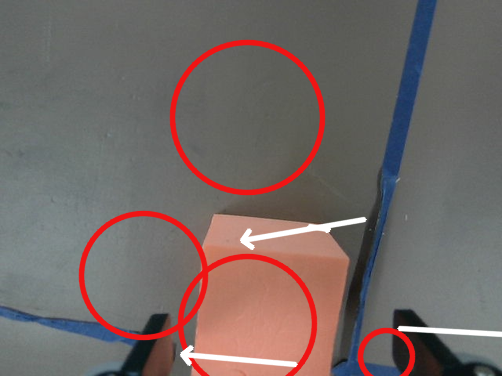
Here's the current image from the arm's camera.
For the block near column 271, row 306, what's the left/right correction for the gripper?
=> left 0.4 centimetres
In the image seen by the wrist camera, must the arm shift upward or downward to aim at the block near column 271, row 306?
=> up
